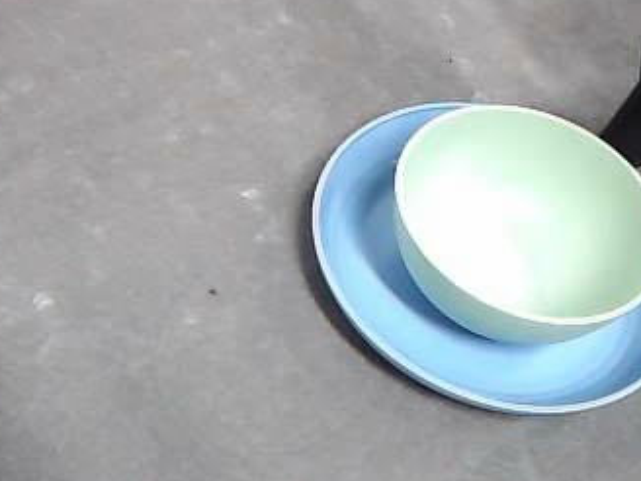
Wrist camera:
Query: Does point [319, 32] appear closer to the camera than point [163, 294] in this picture? Answer yes or no.
Result: no
Query: Find the depth of point [51, 347].
Result: 40.5cm
Query: Give me the depth of point [544, 47].
Result: 61.0cm
Query: Quick one: depth of point [96, 92]?
Result: 51.1cm
Query: Tell me how far it is between point [376, 176] and point [163, 294].
Result: 13.7cm
